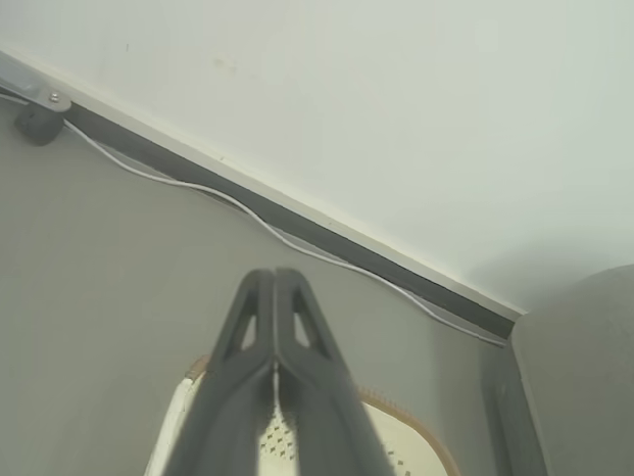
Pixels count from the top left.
The real-world distance between the spot at (212,184) and the spot at (479,408) is approximately 58.5 cm.
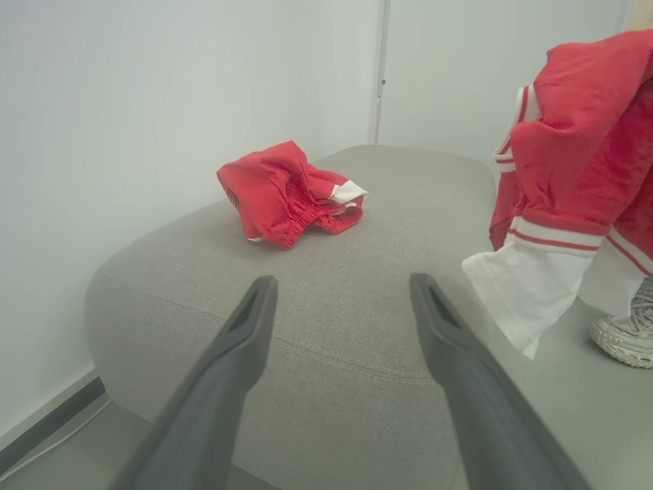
The real-world distance between the spot at (286,167) and the spot at (288,301) is approximately 18.1 cm.
